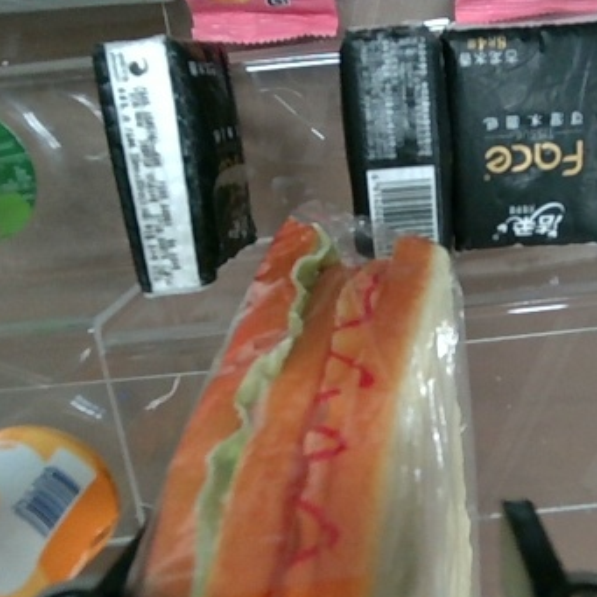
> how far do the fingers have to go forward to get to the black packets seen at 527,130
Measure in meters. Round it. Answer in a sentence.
I'd say 0.07 meters.
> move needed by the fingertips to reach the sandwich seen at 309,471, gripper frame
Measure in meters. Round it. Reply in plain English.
Should be 0.01 meters to the left, 0.02 meters up and 0.02 meters back.
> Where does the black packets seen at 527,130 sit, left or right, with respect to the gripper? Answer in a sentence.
For the black packets seen at 527,130, it's right.
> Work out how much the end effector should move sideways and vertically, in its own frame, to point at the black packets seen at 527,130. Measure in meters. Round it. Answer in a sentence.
In gripper coordinates, pointing the fingers straight at the black packets seen at 527,130 calls for a shift of 0.05 meters to the right and 0.10 meters up.
